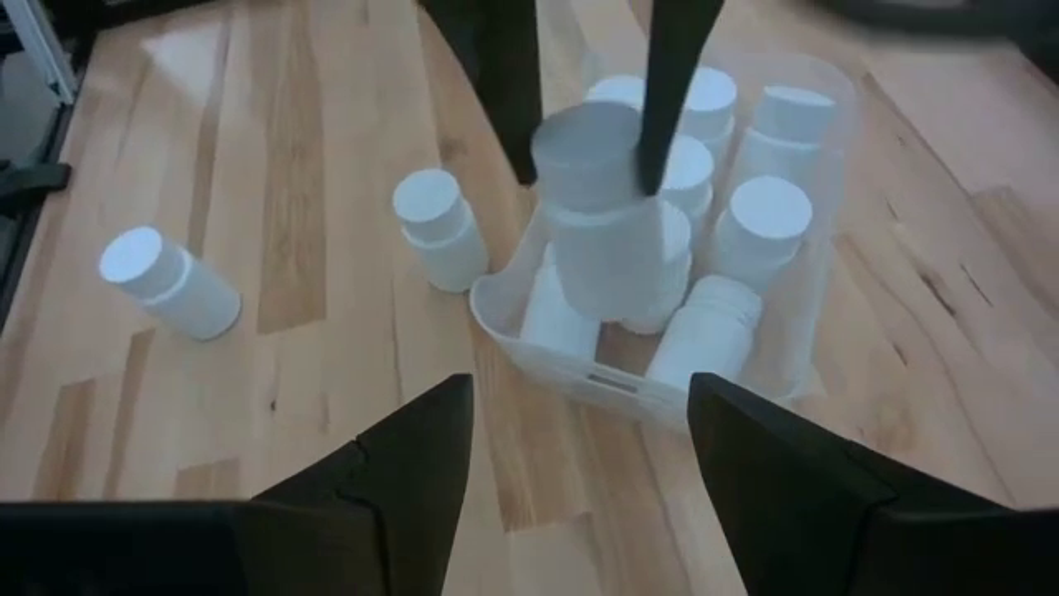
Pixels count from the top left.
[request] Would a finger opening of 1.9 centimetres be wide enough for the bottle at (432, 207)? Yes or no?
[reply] no
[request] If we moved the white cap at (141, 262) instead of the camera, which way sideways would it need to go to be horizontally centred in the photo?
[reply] right
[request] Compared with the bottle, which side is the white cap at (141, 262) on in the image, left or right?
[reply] left
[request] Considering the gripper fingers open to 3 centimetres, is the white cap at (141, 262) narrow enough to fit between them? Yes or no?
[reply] no
